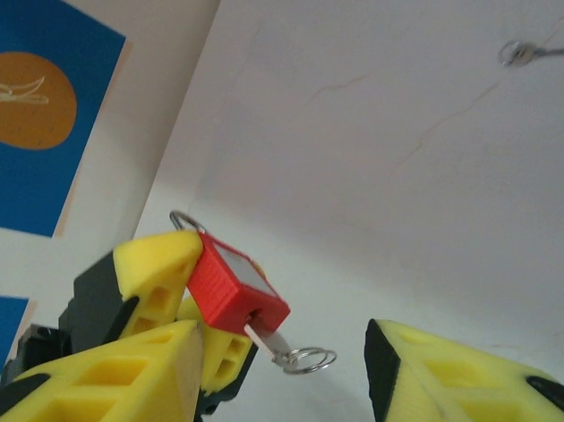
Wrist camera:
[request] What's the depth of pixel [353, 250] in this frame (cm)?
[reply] 30.6 centimetres
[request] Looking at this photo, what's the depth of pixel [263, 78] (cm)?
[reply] 50.2 centimetres
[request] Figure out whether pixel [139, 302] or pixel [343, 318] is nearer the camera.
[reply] pixel [139, 302]
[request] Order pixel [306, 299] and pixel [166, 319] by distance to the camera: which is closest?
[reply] pixel [166, 319]
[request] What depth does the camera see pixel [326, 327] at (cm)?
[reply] 30.4 centimetres
